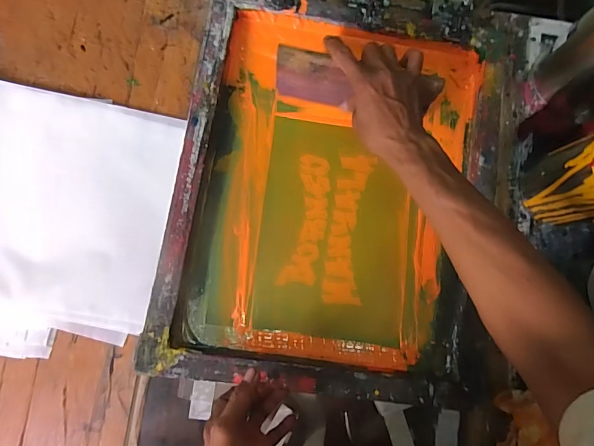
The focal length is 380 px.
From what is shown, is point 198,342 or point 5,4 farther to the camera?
point 5,4

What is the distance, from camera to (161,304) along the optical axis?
1.525 feet

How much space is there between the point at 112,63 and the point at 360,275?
0.438 m

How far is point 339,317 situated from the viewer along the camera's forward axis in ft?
1.592

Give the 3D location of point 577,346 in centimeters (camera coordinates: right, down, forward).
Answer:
(20.6, 9.1, 26.1)

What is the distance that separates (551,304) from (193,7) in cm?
56.8

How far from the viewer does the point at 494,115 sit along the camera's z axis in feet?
1.597

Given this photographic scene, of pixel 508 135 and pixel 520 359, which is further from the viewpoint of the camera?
pixel 508 135

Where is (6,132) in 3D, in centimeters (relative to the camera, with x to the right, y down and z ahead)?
(-36.4, -11.4, 52.3)

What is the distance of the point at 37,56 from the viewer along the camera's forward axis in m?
0.548

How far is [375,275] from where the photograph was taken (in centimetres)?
49.1

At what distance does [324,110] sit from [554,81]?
1.053ft

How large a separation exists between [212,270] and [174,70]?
27.9 centimetres

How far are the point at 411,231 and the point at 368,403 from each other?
235 millimetres

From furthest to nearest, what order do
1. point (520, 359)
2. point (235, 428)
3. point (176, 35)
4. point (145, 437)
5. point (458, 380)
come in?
1. point (176, 35)
2. point (145, 437)
3. point (458, 380)
4. point (235, 428)
5. point (520, 359)

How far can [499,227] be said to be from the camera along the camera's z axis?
12.93 inches

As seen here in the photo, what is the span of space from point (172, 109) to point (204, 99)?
0.063 meters

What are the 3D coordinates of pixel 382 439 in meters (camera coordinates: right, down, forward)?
(0.113, 0.281, 0.487)

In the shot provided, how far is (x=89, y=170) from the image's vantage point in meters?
0.523

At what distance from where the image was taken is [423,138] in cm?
38.6

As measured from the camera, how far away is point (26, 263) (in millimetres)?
503

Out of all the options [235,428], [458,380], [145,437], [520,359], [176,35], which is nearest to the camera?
[520,359]
